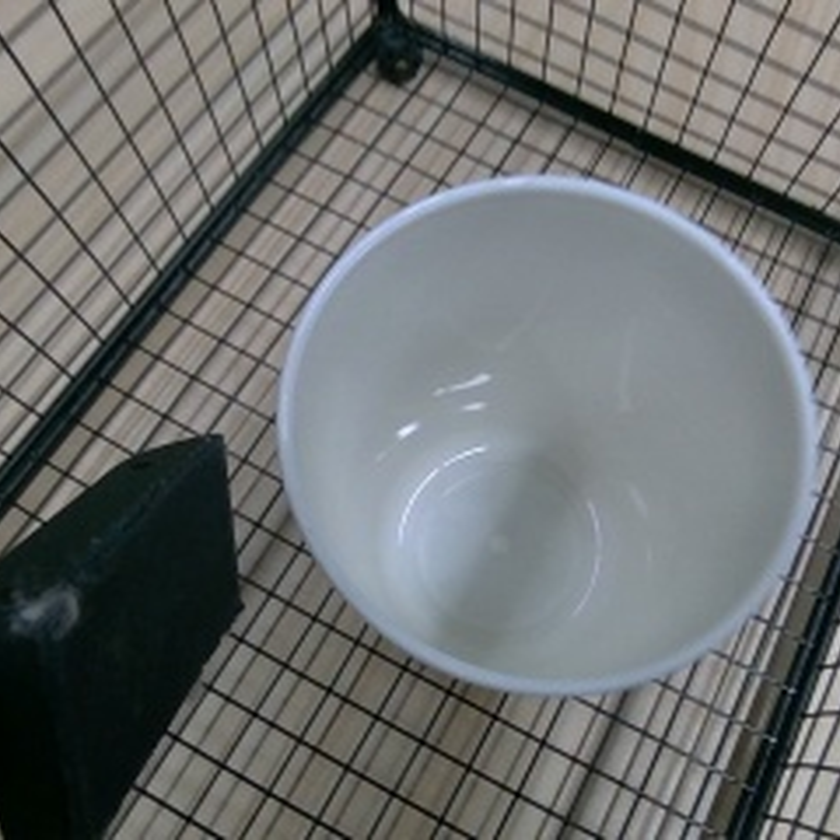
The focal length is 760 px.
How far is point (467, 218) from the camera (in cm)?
11.5
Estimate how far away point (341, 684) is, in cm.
18.8
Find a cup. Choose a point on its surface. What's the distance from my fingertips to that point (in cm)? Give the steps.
Where the fingertips would meet: pixel (562, 463), depth ≈ 11.2 cm
Cup: pixel (551, 428), depth ≈ 19.0 cm
Ahead = object depth − fingertip depth = 19.0 − 11.2 = 7.8 cm
Right of the fingertips ≈ 0.5 cm
Down from the fingertips ≈ -0.4 cm
Total distance = √(ahead² + right² + down²) = √(7.8² + 0.5² + (-0.4)²) = 7.8 cm
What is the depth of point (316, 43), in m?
0.258
